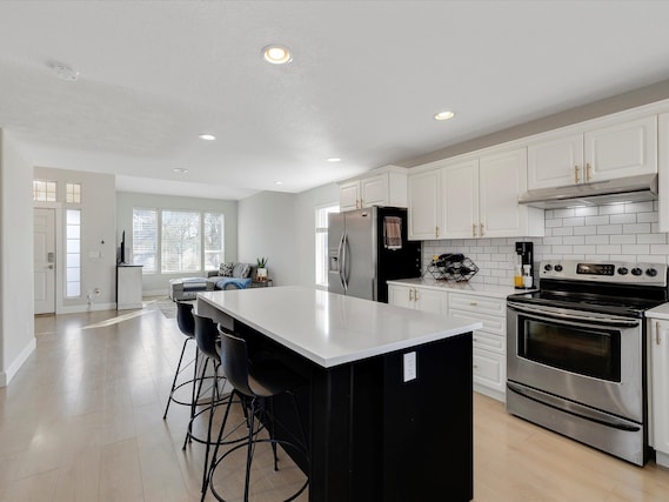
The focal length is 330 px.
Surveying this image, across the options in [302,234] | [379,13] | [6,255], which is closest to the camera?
[379,13]

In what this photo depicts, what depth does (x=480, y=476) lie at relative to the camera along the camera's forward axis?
1.95m

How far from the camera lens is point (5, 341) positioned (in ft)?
9.76

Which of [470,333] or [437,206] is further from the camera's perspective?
[437,206]

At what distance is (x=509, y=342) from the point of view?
2663 millimetres

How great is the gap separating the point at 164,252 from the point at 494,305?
8755mm

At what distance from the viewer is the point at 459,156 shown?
3.41 m

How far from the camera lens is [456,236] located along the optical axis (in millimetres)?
3471

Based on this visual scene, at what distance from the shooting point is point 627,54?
2046 mm

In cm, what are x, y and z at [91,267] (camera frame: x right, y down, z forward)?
(-498, 33, 655)

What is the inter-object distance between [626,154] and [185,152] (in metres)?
4.01

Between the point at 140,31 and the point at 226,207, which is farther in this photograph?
the point at 226,207

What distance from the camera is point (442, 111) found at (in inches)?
110

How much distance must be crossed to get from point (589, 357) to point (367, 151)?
276 centimetres

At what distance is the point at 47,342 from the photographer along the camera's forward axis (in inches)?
168

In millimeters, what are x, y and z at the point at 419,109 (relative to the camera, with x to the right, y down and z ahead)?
(688, -1160, 2750)

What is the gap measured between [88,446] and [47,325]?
174 inches

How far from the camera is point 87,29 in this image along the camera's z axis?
164 centimetres

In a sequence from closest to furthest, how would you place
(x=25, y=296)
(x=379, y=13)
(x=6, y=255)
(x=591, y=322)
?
(x=379, y=13) < (x=591, y=322) < (x=6, y=255) < (x=25, y=296)

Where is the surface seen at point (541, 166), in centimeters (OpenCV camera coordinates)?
(169, -70, 280)

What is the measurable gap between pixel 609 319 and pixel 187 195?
9.37m

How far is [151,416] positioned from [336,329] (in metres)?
1.89

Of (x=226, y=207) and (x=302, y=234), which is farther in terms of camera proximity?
(x=226, y=207)
